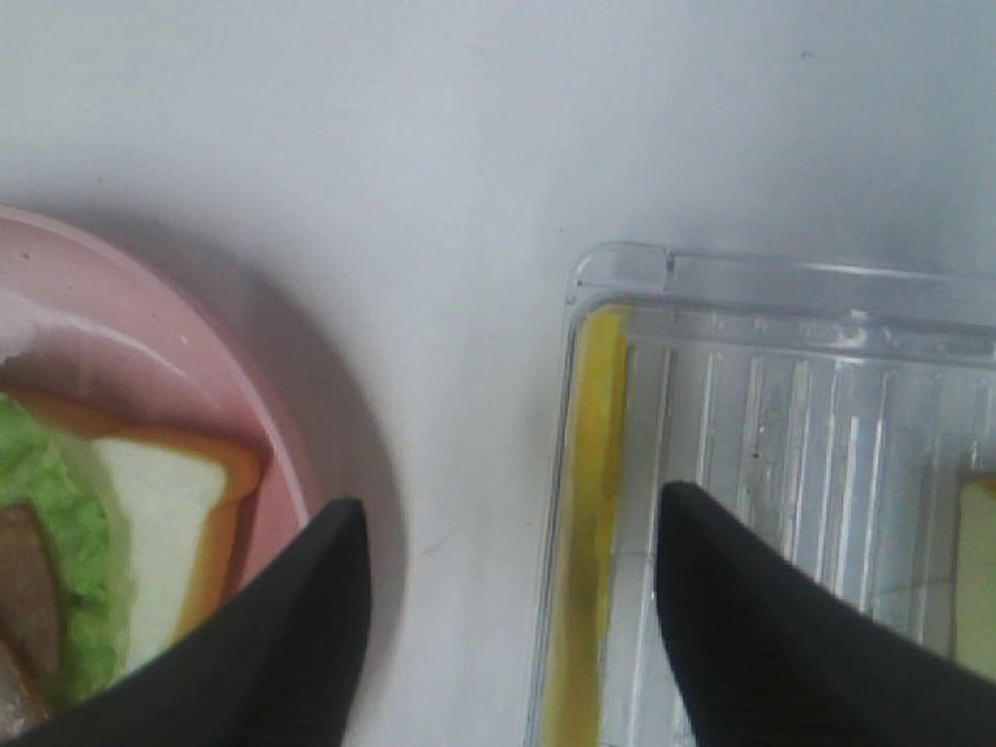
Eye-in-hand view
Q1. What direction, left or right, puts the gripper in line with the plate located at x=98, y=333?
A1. left

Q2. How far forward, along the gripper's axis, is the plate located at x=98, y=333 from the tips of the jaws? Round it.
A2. 10 centimeters

